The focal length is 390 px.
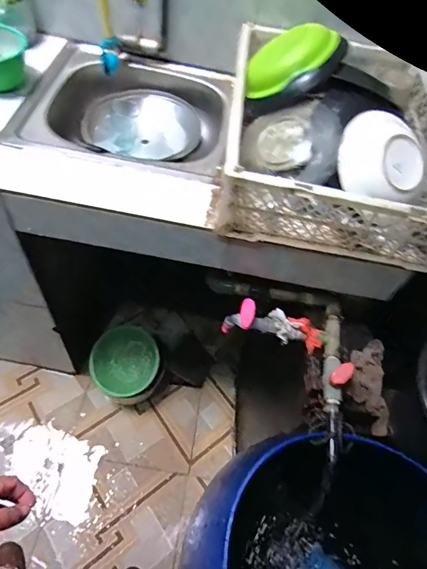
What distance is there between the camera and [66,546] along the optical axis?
3.693 feet

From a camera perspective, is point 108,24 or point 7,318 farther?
point 7,318

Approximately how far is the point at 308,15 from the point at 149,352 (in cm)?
103.0

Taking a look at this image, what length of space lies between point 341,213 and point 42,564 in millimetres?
1230

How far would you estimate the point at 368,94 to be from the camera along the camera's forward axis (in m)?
0.684

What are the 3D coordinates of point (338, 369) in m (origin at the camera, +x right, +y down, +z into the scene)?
(0.221, 0.150, 0.687)

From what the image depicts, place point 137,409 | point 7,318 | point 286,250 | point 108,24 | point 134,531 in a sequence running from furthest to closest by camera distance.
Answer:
1. point 137,409
2. point 134,531
3. point 7,318
4. point 108,24
5. point 286,250

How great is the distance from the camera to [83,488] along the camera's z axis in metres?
1.224

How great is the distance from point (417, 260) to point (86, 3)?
0.881m

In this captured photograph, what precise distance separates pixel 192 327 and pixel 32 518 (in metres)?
0.812

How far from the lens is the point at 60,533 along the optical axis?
1.144 meters

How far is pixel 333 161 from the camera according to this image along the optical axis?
0.653m

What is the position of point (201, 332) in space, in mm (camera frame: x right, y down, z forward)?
(-48, 196, 1590)

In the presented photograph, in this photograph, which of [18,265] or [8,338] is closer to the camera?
[18,265]

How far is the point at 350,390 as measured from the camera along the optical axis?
73.1cm

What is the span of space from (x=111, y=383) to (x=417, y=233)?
3.443 ft

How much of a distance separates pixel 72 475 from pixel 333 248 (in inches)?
43.08

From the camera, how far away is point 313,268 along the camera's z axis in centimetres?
70.1

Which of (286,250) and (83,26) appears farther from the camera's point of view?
(83,26)

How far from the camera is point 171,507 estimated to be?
1237 mm

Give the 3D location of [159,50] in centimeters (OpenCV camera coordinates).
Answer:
(-12.4, -54.3, 90.1)

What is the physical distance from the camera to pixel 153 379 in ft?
4.109

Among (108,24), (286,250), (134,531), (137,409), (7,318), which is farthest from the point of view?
(137,409)
